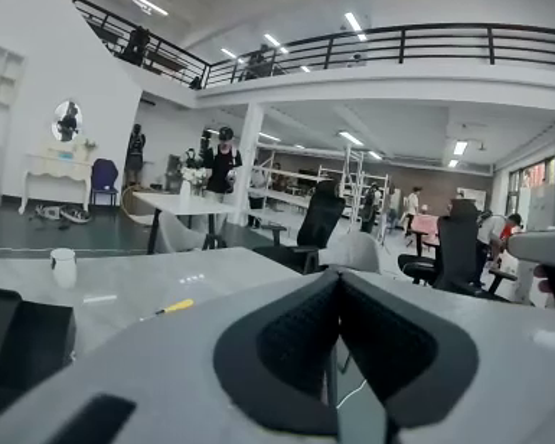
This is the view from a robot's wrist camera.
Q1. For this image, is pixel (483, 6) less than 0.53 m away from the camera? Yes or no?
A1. no

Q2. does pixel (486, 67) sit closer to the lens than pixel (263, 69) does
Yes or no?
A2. yes

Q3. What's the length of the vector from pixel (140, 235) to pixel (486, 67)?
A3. ~4.87 m

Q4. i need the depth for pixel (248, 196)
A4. ~4.71 m

